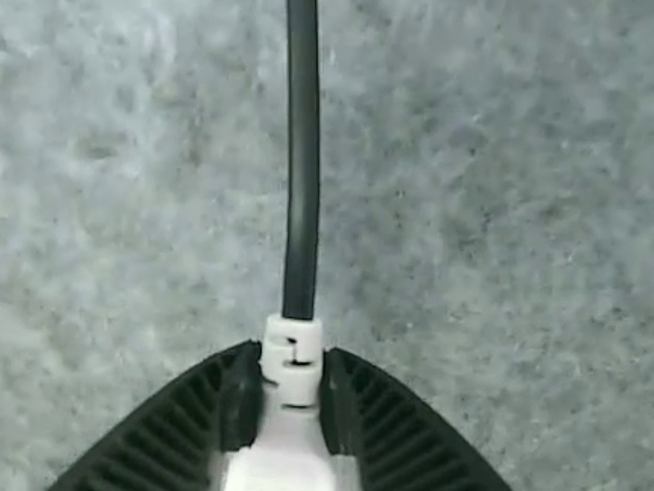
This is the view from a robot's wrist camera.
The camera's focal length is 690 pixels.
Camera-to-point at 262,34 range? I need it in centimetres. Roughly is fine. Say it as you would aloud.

Fourteen centimetres.

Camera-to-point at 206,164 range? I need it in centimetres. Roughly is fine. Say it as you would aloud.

Fifteen centimetres.

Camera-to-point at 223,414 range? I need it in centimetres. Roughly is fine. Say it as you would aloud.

Eleven centimetres.

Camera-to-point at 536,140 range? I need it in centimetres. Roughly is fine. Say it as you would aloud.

Fifteen centimetres.

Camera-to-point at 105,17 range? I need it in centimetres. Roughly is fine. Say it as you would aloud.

Fourteen centimetres.

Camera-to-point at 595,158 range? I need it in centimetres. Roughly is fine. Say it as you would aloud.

Fifteen centimetres.

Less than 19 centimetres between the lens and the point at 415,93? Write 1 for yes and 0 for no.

1

